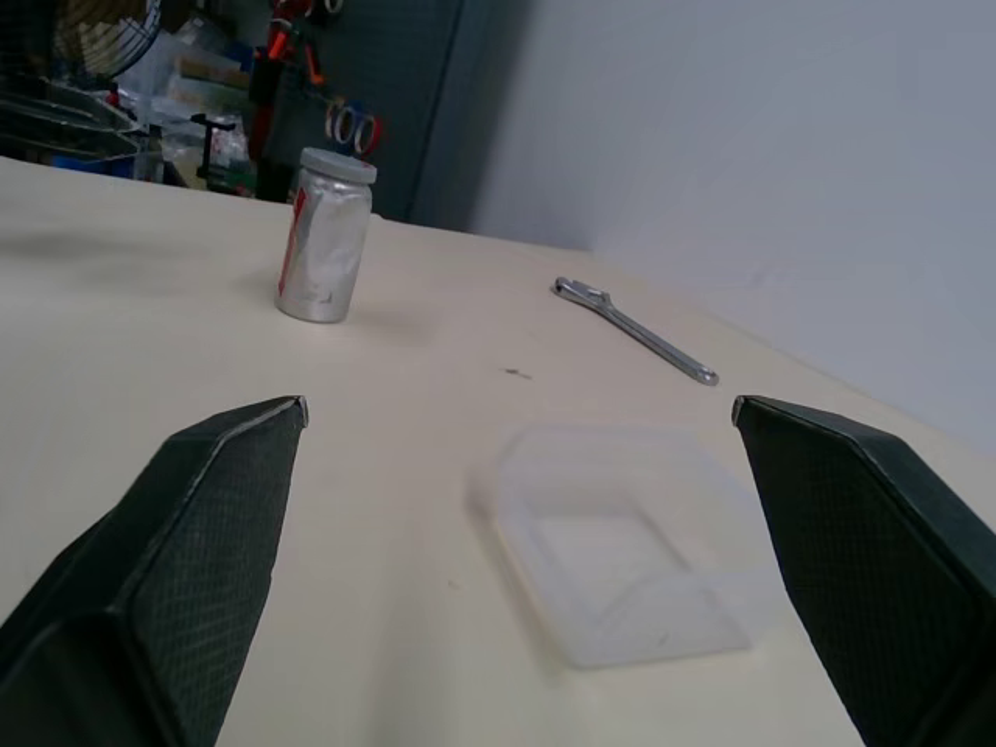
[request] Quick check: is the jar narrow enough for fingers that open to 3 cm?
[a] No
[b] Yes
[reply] a
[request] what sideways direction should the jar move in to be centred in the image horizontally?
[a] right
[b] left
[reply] a
